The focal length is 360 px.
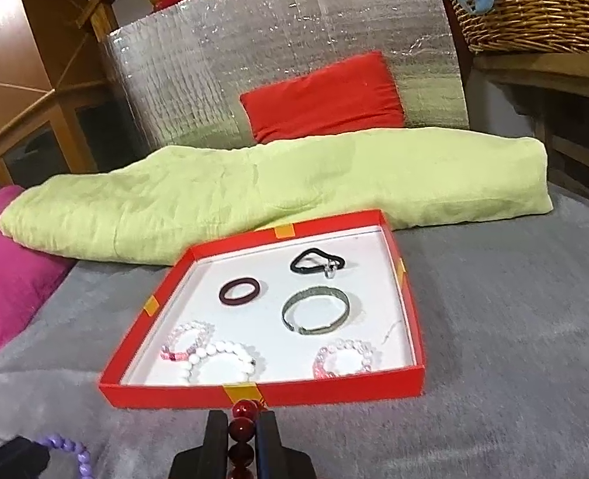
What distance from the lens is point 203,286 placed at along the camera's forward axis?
426mm

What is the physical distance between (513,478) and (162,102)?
117.4 centimetres

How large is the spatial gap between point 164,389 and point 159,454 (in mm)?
51

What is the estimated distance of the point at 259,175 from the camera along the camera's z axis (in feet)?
1.691

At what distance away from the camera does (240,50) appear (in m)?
0.933

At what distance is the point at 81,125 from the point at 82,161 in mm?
120

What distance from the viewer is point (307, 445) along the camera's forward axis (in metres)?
0.204

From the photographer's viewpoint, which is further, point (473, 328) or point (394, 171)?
point (394, 171)

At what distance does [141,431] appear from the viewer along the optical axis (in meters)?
0.237

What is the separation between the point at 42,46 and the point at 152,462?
44.85 inches

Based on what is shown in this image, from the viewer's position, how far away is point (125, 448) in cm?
22.3

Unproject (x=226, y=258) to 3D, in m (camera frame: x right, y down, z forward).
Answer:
(-0.092, 0.026, 0.481)

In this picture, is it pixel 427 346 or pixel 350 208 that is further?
pixel 350 208

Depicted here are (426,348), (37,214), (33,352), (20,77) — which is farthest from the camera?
(20,77)

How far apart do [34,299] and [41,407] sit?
30.4cm

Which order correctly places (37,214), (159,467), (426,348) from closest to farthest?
(159,467)
(426,348)
(37,214)

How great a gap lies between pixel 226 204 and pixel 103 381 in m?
0.290

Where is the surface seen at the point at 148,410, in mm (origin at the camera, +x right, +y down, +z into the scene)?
(-122, 141, 258)

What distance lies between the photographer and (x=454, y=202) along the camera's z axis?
425mm

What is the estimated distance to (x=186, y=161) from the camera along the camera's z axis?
72.2 centimetres

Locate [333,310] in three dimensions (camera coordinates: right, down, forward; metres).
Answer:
(0.036, 0.063, 0.323)

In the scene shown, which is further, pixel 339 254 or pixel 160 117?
pixel 160 117

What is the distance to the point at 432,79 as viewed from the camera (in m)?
0.880
